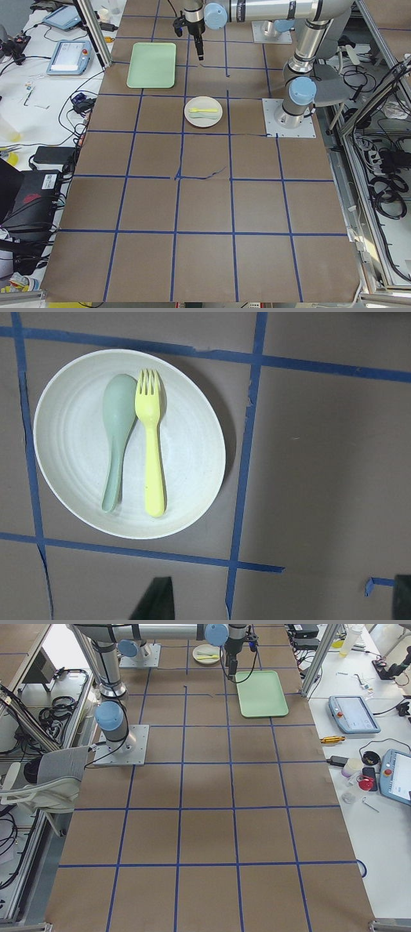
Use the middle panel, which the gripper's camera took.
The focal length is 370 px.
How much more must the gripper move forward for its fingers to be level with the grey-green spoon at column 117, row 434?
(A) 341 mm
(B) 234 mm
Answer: (B) 234 mm
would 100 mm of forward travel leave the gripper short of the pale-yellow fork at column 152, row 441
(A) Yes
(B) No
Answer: (A) Yes
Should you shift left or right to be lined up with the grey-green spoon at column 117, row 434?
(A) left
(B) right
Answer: (A) left
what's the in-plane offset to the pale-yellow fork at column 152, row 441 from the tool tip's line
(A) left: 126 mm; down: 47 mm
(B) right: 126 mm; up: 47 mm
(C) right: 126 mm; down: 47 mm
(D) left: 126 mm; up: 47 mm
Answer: (D) left: 126 mm; up: 47 mm
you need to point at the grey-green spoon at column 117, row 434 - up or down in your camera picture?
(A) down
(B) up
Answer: (B) up
